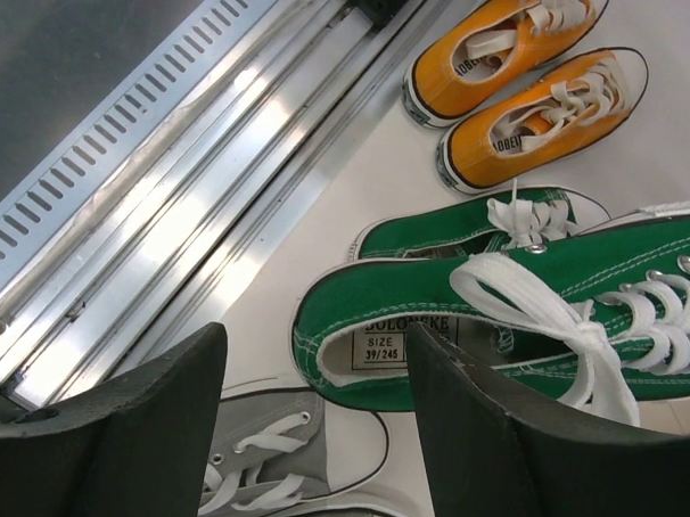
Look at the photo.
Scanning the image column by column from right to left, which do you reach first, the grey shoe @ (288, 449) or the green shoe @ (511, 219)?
The green shoe.
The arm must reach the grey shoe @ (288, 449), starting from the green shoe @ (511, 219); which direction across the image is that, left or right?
Left.
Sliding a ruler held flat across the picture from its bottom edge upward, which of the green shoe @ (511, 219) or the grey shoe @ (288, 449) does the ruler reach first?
The grey shoe.
